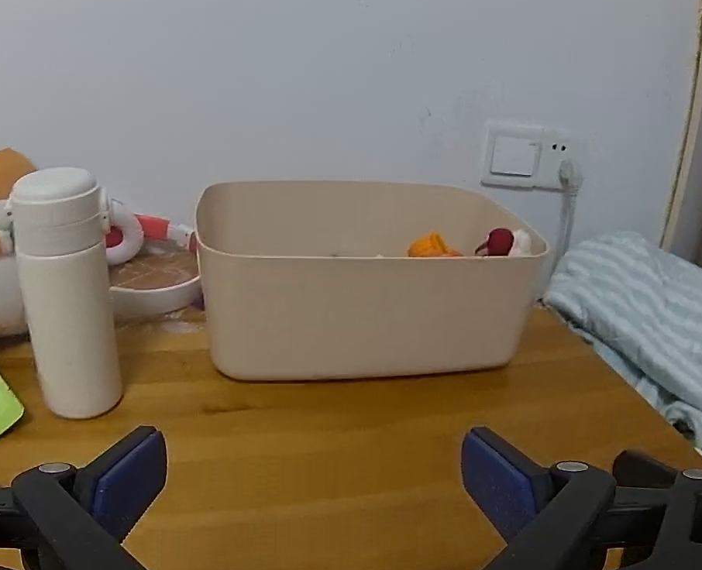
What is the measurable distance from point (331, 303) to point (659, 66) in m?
0.698

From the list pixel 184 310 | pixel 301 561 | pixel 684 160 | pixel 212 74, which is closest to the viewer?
pixel 301 561

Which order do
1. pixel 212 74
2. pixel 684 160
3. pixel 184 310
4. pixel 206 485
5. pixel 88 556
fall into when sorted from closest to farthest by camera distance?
pixel 88 556 < pixel 206 485 < pixel 184 310 < pixel 212 74 < pixel 684 160

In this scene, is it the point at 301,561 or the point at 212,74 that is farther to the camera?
the point at 212,74

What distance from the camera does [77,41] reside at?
55.5cm

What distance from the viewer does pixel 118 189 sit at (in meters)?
0.641

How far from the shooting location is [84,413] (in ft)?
1.267

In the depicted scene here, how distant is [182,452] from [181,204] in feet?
1.235

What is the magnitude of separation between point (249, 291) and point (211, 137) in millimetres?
317

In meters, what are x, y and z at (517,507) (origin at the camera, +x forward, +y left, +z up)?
(0.107, -0.034, -0.044)

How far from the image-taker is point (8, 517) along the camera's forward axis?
0.079m

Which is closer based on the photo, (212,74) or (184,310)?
(184,310)

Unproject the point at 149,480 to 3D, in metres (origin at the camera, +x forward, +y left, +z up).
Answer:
(0.120, 0.045, -0.044)

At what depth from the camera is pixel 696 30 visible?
746 mm

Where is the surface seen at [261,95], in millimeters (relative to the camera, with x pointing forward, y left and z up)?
(642, 102, 221)

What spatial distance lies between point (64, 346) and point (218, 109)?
0.371 meters

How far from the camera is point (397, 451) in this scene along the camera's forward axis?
0.402 m

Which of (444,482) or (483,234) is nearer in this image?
(444,482)

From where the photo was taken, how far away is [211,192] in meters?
0.541

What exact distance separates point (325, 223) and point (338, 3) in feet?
0.867

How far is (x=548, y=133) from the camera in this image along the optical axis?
0.757m

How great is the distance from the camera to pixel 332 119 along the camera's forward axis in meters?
0.676

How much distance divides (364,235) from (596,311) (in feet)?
0.884
